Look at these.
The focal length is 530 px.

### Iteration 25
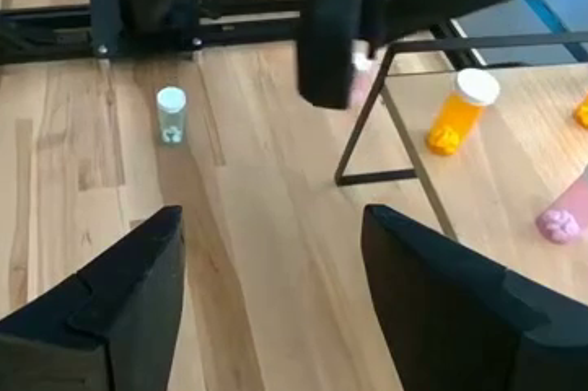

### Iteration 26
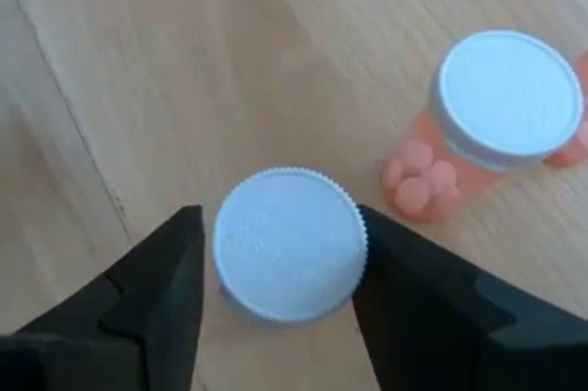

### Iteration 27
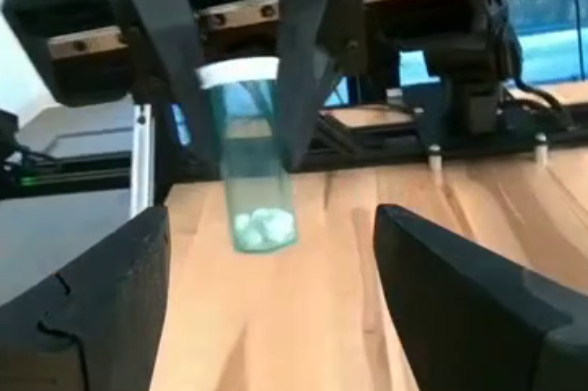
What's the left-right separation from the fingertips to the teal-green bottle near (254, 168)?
0.004 m to the left.
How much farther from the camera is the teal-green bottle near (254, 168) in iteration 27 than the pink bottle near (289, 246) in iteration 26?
0.063 m.
